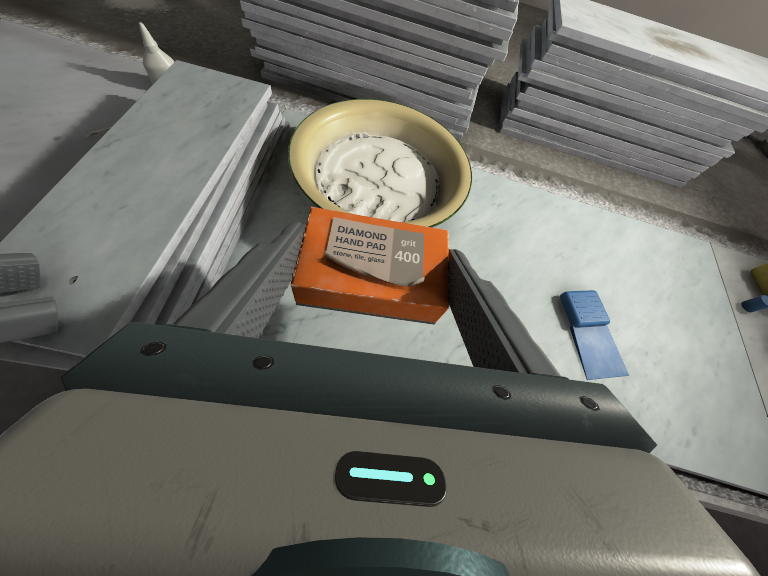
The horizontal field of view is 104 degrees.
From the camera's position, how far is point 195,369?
6.5 centimetres

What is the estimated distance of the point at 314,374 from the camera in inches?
2.75

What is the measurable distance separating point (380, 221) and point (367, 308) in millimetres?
59

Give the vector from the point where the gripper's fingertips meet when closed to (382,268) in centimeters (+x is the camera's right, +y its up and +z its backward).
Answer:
(0.5, -1.2, 2.1)

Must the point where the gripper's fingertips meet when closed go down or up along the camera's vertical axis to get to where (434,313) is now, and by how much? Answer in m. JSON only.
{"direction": "down", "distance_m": 0.040}

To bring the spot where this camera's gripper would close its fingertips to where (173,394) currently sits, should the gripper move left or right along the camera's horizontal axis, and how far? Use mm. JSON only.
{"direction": "left", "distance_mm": 36}

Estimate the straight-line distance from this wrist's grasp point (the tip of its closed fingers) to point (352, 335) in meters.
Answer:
0.10

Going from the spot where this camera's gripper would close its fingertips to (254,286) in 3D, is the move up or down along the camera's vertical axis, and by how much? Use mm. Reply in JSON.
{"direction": "down", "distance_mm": 23}

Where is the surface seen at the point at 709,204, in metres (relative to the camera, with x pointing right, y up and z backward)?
(0.511, 0.131, -0.475)

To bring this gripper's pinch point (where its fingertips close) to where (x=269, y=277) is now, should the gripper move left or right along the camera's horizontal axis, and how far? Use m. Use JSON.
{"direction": "left", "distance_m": 0.044}

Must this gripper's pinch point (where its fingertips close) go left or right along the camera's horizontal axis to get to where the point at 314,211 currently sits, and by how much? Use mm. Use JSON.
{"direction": "left", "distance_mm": 40}

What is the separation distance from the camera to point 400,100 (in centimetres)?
42.2

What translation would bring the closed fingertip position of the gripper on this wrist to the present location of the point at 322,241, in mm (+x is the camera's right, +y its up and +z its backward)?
(-33, 5, 18)

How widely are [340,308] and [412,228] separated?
0.07 meters

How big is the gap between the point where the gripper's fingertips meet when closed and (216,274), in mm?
163

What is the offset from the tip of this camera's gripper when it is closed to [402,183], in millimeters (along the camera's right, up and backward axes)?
(26, 93, -131)

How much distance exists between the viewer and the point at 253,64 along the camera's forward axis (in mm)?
452

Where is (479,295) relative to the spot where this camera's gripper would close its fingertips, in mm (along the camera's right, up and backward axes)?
(53, -28, 57)

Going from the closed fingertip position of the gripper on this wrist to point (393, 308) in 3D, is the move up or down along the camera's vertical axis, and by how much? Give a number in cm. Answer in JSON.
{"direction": "down", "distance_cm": 3.7}

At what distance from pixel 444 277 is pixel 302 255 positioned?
0.09 m
